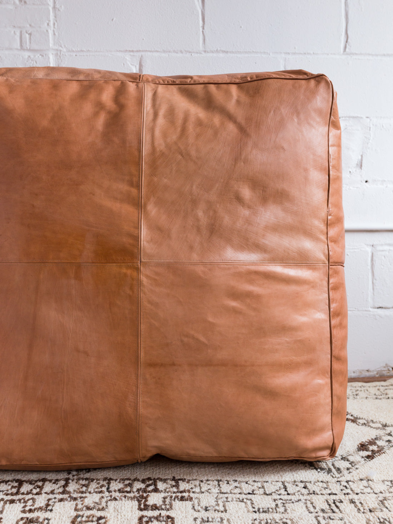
| measured depth of the surface at (127, 208) (m) | 1.009 |
| the painted brick @ (208, 63) distance to camera (m) | 1.448 |
| estimated depth of the leather panel @ (235, 361) (m) | 0.992 |
| camera range to the leather piping trim @ (139, 248) (m) | 1.001 |
| depth of the surface at (292, 211) (m) | 1.022 |
| true distance the painted brick @ (208, 63) to the leather piping trim @ (139, 248) (m) | 0.744 |
| estimated 3D distance, the leather panel @ (235, 361) to the surface at (198, 196) (m) | 0.355 |
| direct distance the surface at (324, 236)–the surface at (127, 208) (m) | 0.430 |
